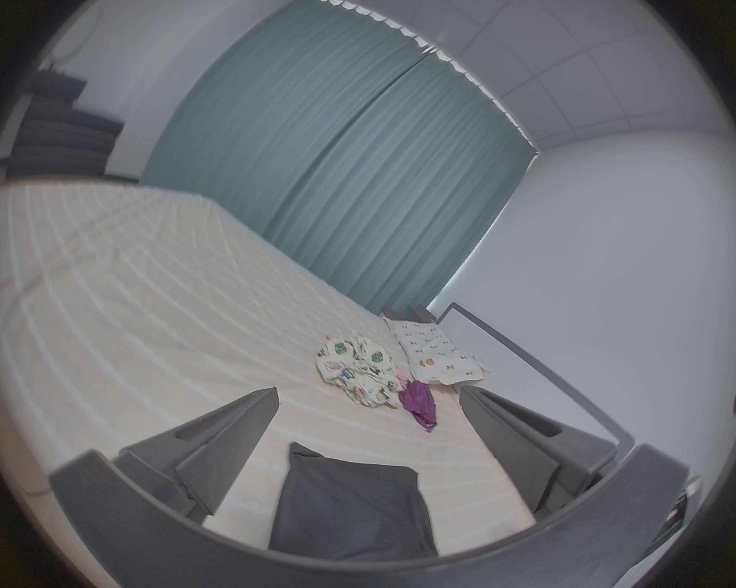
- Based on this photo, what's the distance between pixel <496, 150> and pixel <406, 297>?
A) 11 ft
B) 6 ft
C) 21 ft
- B)
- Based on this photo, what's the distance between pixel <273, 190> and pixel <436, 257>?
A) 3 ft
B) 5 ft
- B)
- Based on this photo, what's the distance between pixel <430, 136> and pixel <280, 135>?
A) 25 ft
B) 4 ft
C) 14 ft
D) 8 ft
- B)
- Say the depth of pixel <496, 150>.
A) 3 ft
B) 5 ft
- B)
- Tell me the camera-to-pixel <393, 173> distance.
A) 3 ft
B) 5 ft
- B)
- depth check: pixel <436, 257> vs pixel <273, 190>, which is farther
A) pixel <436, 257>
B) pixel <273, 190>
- A)
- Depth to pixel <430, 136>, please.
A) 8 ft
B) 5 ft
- B)
